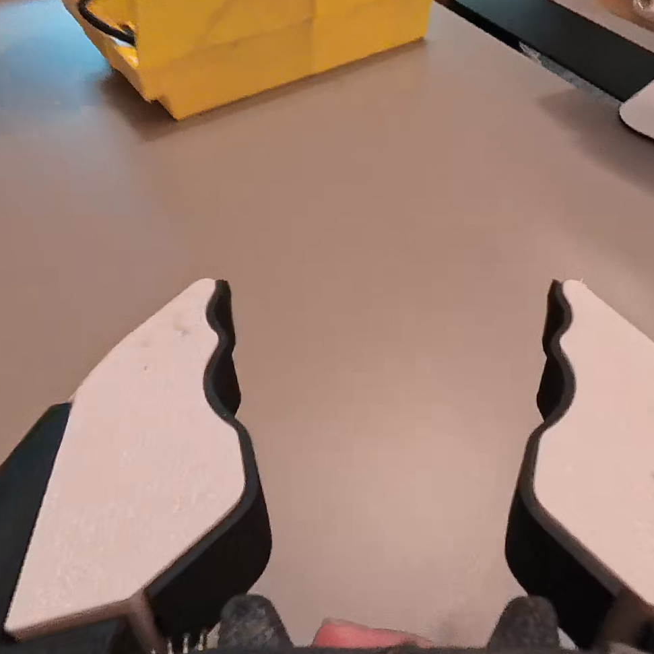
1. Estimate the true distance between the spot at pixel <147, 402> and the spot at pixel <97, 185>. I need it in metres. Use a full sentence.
From the spot at pixel <147, 402> to the spot at pixel <97, 185> it is 0.362 metres.
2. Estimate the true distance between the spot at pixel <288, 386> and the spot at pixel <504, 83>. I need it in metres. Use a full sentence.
From the spot at pixel <288, 386> to the spot at pixel <504, 83> it is 0.358 metres.
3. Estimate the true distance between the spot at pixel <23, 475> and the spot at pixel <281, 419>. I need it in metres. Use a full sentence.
From the spot at pixel <23, 475> to the spot at pixel <281, 419> it is 0.205 metres.
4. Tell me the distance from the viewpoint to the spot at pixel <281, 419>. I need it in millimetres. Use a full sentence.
In camera coordinates, the spot at pixel <281, 419> has a depth of 284 millimetres.
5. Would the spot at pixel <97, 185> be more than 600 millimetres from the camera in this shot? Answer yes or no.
no
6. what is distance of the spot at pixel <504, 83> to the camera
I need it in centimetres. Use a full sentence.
The spot at pixel <504, 83> appears at a camera distance of 47.1 centimetres.
